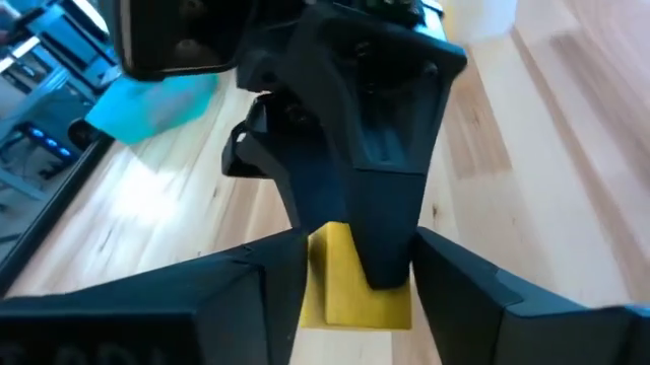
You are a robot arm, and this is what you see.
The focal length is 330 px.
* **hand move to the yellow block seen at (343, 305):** left 0.2 inches, then down 0.4 inches, then back 0.7 inches
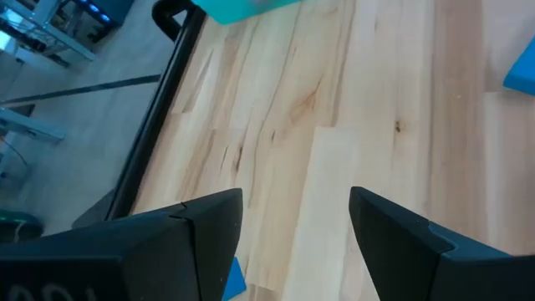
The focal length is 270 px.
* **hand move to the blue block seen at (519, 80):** right 6.4 inches, then up 1.5 inches, then forward 3.8 inches
